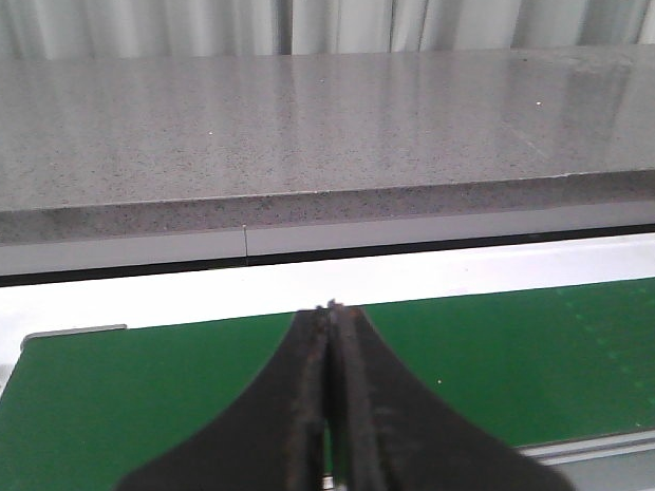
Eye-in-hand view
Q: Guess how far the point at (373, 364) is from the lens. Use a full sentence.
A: The point at (373, 364) sits 3.4 inches from the camera.
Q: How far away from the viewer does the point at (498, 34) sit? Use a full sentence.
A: Seen from the camera, the point at (498, 34) lies at a depth of 44.5 inches.
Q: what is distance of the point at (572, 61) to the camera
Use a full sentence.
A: The point at (572, 61) appears at a camera distance of 41.1 inches.
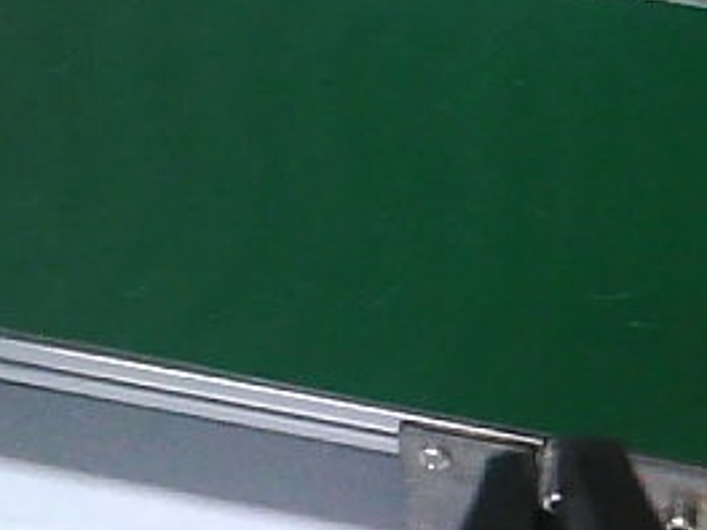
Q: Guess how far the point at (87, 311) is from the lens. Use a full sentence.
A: The point at (87, 311) sits 13.0 inches from the camera.
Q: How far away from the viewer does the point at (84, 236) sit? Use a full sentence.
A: Seen from the camera, the point at (84, 236) lies at a depth of 13.5 inches.
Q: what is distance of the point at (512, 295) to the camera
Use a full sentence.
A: The point at (512, 295) appears at a camera distance of 12.8 inches.
